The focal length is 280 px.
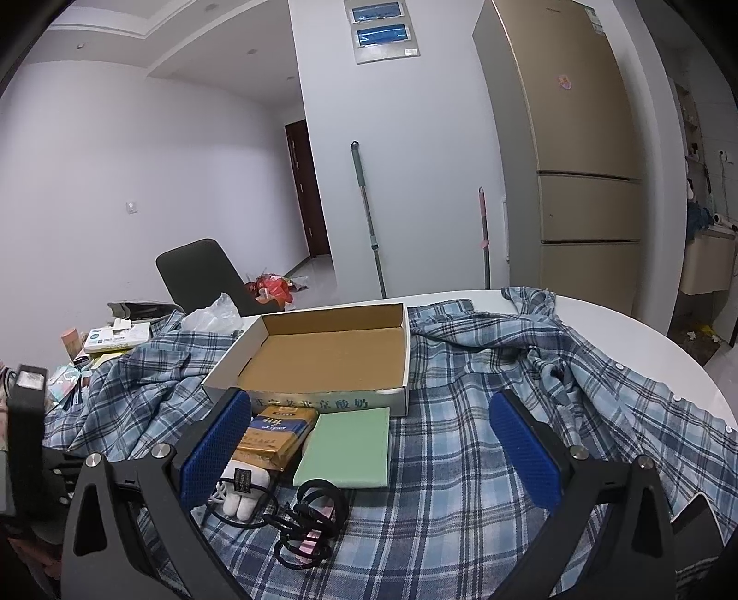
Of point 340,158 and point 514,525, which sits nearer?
point 514,525

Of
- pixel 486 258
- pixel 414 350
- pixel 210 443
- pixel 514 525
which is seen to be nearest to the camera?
pixel 210 443

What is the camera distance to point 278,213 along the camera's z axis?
11.288ft

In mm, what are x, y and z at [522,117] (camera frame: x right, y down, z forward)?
(553, -682, 730)

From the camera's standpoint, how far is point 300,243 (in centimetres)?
402.0

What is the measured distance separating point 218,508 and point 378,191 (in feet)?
4.602

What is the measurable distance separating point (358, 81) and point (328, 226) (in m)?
0.814

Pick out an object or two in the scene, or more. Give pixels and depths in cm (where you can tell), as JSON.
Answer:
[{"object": "shirt", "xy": [461, 439], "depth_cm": 22.3}, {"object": "round white table", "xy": [646, 337]}, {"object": "dark chair", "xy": [199, 273], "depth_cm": 95.5}, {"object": "mop", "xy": [367, 210], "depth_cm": 137.3}]

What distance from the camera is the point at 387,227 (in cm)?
140.7

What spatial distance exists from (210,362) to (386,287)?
3.993 feet

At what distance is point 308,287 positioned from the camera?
10.228ft

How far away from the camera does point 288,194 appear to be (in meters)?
3.732

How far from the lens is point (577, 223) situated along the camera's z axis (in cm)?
78.1

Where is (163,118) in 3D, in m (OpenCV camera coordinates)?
(-1.633, -1.512, 1.426)

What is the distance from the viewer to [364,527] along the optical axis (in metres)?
0.164

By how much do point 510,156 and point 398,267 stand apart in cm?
80.3

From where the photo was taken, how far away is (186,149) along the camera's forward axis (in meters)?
1.776

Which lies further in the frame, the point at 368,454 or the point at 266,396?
the point at 266,396
